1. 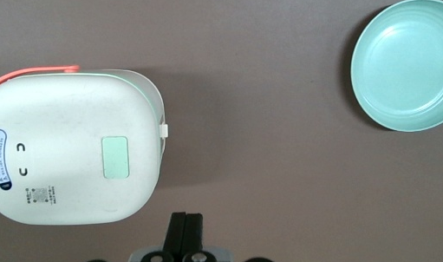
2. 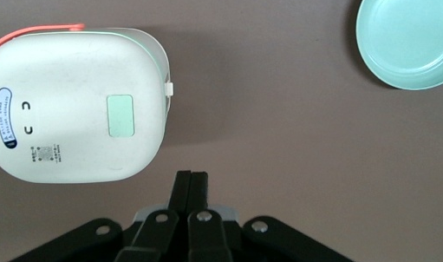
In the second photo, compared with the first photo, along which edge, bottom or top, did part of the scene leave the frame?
Top.
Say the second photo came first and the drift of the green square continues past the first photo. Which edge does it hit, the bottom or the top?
The bottom.
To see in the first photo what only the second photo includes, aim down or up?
Down.
